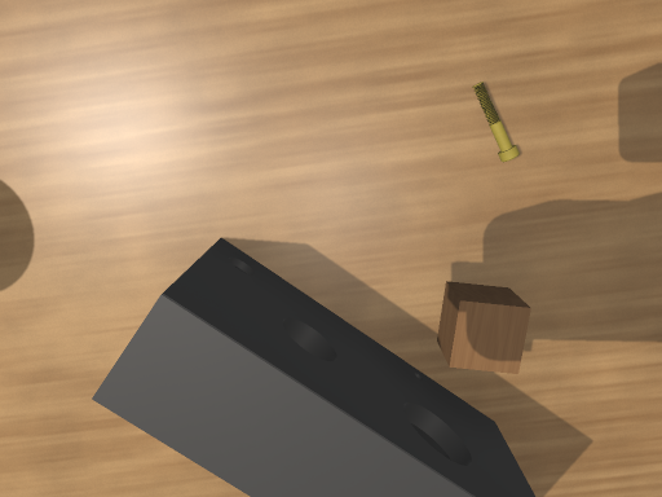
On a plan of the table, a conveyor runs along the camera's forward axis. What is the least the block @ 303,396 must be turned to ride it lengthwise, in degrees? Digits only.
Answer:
57
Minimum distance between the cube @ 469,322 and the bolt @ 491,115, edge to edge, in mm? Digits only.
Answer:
64
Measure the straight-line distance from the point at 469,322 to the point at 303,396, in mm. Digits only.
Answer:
99
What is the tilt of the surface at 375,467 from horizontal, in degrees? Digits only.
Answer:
0
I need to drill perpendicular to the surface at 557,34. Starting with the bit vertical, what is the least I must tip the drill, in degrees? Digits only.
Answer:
0
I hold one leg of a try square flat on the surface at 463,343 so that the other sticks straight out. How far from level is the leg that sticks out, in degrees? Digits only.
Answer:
90
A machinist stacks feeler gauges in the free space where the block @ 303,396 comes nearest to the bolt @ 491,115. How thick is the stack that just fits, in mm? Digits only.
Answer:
111
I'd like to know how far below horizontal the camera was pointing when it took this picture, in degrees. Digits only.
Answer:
78
